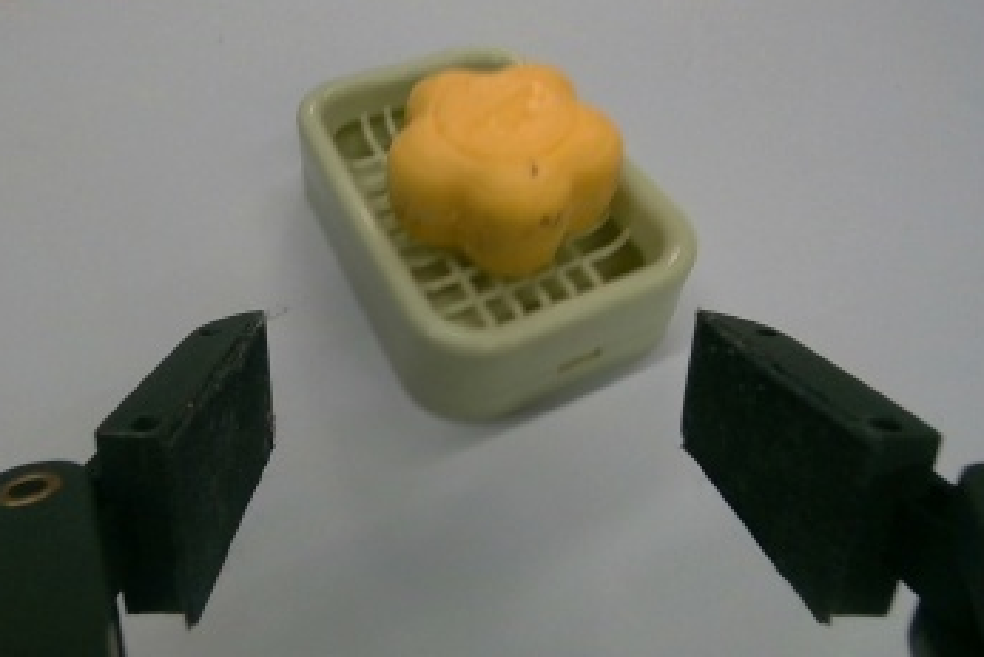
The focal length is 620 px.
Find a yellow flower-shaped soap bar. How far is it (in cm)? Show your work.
Position in the image: (507, 152)
Opposite edges: (401, 128), (610, 202)
Span in pixels = sqrt((610 - 401)**2 + (202 - 128)**2) = 222 px
Actual span ~ 6.1 cm
Depth = focal length * actual span / span in pixels = 620 * 6.1 / 222 = 17.0 cm
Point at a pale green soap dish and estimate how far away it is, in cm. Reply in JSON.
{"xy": [493, 339], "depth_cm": 14.8}
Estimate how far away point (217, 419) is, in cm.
7.7
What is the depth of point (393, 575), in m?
0.14
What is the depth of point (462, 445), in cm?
16.5
